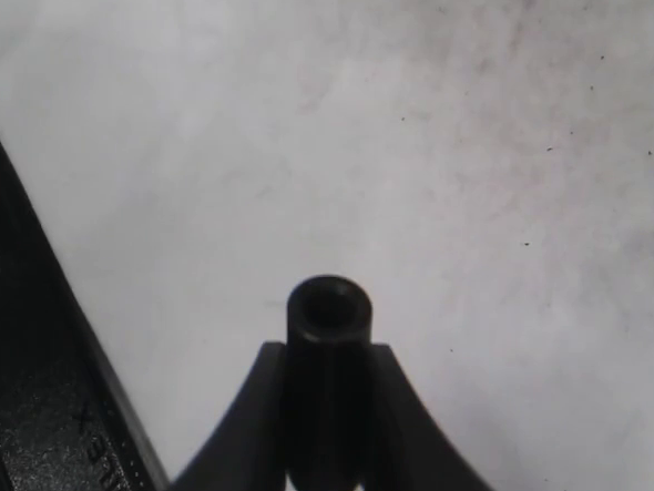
Is point <133, 169> or is the sleeve at <327, 309> the farther one from the camera?
=> The farther one is point <133, 169>.
Is point <596, 380> or is point <247, 146> the farther one from the camera?
=> The farther one is point <247, 146>.
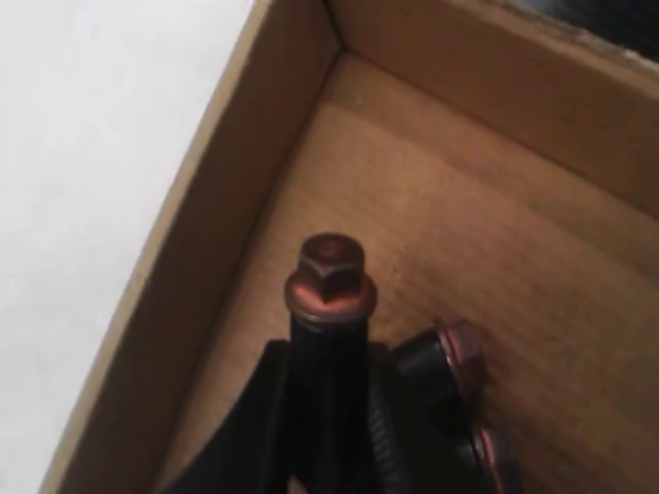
Is point <21, 295> or is point <335, 312> the farther one from the camera?
=> The farther one is point <21, 295>.
Is point <367, 69> or is point <100, 168> the farther one from the camera?
=> The farther one is point <100, 168>.
